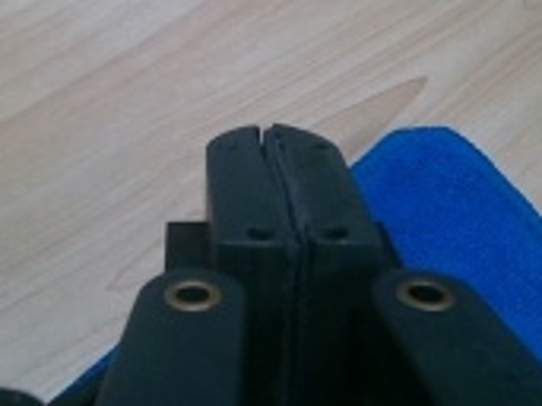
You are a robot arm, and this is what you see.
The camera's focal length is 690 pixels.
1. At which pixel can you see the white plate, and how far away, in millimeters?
This image doesn't seem to have a white plate in it.
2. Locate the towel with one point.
(537,274)
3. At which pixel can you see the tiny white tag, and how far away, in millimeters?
I don't see a tiny white tag.
